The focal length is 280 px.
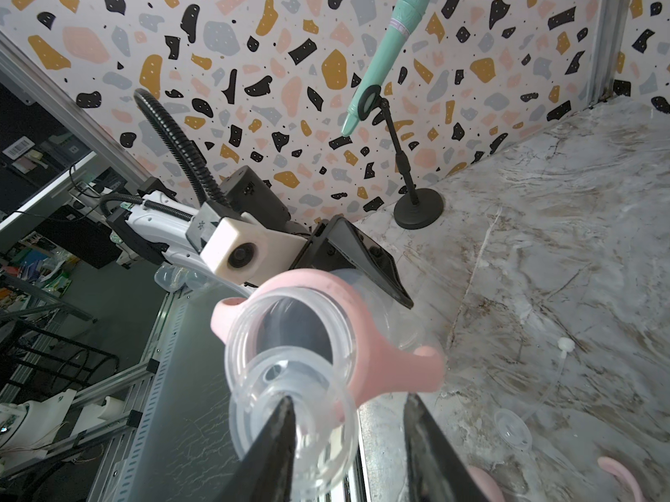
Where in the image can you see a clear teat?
(323, 413)

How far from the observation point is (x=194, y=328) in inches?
30.43

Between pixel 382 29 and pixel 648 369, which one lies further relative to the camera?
pixel 382 29

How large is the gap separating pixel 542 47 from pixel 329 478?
0.814 metres

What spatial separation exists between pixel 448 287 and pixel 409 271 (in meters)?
0.086

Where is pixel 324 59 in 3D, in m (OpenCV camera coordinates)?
(-0.019, -0.360, 0.566)

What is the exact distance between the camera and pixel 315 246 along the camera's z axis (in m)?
0.229

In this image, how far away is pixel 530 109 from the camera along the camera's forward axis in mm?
659

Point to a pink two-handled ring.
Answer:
(385, 360)

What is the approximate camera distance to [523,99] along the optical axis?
25.30 inches

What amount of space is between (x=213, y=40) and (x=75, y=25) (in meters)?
0.218

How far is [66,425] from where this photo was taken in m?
0.768

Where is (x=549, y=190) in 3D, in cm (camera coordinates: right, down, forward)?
(41.9, -11.0, 52.4)

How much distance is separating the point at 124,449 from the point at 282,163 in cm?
68.2

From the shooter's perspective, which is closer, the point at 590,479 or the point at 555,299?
the point at 590,479

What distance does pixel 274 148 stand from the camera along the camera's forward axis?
2.197 ft

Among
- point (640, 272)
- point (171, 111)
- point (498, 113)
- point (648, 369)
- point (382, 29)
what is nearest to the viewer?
point (648, 369)

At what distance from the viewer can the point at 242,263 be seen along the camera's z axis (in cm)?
18.8

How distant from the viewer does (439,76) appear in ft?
1.977
